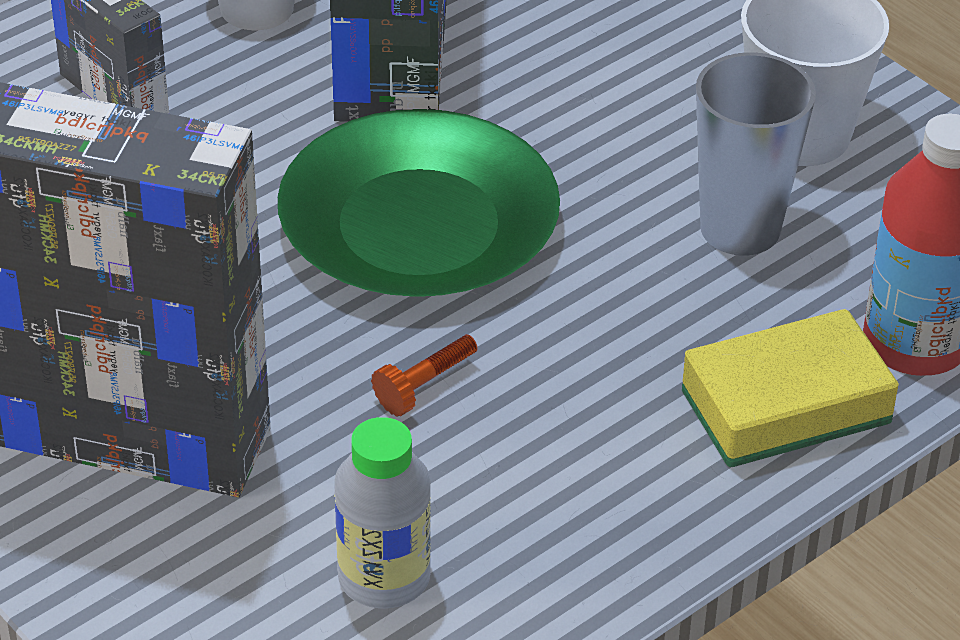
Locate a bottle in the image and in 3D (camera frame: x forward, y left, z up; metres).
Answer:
(383, 517), at (1.300, 0.048, -0.098)

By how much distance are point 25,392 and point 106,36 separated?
286 mm

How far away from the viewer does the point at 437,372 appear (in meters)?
1.453

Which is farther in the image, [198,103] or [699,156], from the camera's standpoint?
[198,103]

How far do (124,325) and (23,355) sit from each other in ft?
0.232

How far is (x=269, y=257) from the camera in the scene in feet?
5.052

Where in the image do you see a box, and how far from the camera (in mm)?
(112, 51), 1586 mm

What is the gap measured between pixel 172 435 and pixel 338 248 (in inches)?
7.92

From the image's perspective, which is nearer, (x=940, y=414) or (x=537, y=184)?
(x=940, y=414)

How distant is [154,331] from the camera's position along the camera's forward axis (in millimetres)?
1329

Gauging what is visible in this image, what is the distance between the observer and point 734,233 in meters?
1.533

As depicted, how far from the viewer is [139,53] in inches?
62.30

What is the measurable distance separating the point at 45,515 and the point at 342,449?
164mm

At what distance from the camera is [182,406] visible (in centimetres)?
136.3

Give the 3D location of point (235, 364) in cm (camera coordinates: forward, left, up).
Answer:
(134.3, 12.6, -2.3)

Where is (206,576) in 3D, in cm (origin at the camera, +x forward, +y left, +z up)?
(136.3, 14.3, -13.4)

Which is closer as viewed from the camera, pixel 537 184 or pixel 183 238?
pixel 183 238

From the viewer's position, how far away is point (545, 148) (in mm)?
1614

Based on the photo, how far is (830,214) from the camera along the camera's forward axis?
157.3 cm
